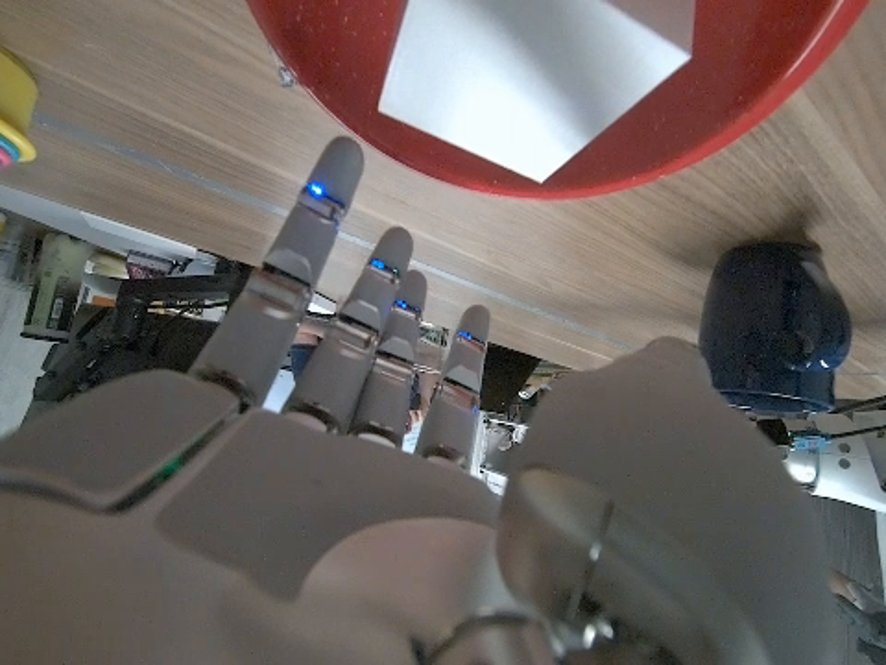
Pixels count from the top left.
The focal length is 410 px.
The span of the mug along its longest direction is 5 inches.
The camera sees the mug at a depth of 11 inches.
